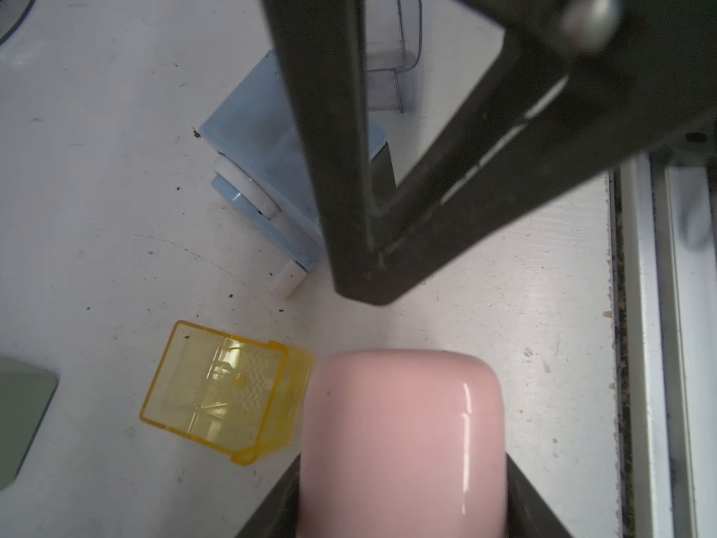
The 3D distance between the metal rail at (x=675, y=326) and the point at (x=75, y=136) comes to thirty-nine centimetres.
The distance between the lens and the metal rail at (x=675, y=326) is fourteen centimetres.
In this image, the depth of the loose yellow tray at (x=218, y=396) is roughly sixteen centimetres.
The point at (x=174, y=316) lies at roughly eighteen centimetres from the camera.
